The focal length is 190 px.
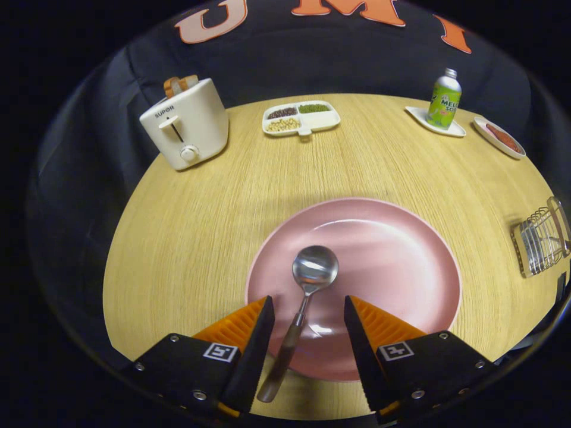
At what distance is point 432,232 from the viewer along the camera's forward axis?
15.7cm

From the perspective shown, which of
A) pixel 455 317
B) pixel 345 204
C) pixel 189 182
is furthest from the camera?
pixel 189 182

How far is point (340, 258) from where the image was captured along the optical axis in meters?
0.186

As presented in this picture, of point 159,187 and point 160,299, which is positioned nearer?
point 160,299

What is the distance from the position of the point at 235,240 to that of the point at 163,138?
0.253 metres

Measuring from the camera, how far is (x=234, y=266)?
8.35 inches

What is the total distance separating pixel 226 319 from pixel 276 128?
1.195 feet

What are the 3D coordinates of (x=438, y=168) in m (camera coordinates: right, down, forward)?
(0.242, -0.090, 0.236)

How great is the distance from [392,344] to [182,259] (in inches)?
10.04

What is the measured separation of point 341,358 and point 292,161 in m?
0.303

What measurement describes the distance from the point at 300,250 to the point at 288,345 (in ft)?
0.341

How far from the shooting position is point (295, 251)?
0.195 meters

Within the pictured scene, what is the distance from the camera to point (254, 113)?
1.469 feet

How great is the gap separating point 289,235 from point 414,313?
0.159 m

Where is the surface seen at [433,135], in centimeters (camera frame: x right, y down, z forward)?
(30.2, -19.6, 28.8)

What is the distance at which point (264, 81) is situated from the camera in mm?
521

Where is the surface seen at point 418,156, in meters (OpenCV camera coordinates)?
(0.219, -0.117, 0.259)

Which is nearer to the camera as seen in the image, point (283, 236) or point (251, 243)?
point (283, 236)

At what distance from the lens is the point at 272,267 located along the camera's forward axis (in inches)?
7.30

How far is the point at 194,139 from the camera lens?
11.70 inches

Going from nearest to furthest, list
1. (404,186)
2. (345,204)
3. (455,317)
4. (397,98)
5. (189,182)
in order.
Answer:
(455,317) < (345,204) < (404,186) < (189,182) < (397,98)

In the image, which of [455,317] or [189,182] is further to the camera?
[189,182]

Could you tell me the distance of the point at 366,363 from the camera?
0.062 metres
